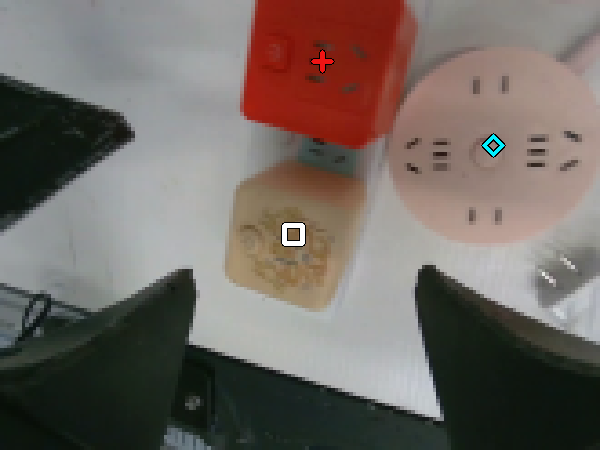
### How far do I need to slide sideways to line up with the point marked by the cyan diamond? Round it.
Right: 0.09 metres.

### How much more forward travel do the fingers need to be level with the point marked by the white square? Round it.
0.03 metres.

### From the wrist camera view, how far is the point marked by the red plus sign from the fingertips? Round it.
0.08 metres.

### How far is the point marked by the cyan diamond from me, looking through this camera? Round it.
0.20 metres.

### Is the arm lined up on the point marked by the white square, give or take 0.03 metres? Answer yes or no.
Yes.

